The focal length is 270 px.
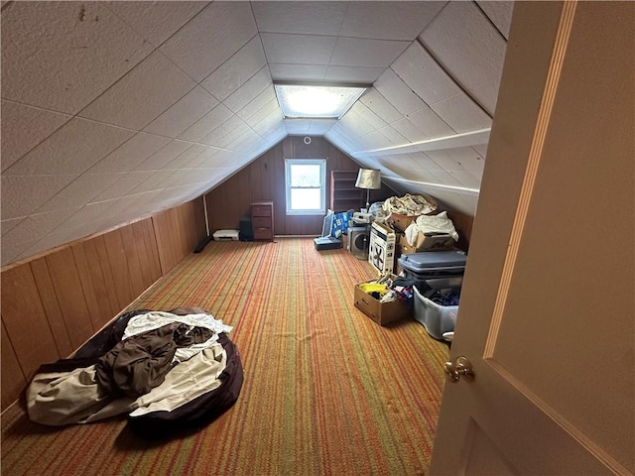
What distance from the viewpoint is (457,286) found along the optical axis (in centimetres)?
250

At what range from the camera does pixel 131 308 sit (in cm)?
265

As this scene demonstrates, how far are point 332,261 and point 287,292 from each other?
44.7 inches

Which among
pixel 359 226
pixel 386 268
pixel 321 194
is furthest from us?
pixel 321 194

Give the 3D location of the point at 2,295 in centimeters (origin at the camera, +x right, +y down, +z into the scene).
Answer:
(-175, 32, 150)

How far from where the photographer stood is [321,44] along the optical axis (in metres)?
1.24

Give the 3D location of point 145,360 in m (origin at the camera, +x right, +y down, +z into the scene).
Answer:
(-1.04, 0.74, 1.64)

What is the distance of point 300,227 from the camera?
526cm

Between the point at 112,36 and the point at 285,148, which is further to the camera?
the point at 285,148

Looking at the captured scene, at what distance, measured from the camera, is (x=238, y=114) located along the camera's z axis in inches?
73.2

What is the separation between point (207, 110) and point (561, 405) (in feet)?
5.58

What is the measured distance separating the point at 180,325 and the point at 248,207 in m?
3.31

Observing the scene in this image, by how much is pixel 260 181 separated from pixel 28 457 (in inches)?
167

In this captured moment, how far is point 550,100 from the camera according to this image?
48 cm

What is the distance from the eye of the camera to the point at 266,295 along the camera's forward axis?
2.94 metres

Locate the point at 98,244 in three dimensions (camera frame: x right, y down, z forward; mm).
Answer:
(-1850, 55, 2295)

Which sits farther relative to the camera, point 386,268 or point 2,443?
point 386,268

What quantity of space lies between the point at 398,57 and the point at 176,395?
217cm

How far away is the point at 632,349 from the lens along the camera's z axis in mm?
388

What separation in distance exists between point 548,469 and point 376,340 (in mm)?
1736

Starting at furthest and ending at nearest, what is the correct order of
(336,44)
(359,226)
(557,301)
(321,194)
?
(321,194) → (359,226) → (336,44) → (557,301)

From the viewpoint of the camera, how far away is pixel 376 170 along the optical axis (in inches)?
163

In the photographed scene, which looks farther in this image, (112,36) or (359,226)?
(359,226)
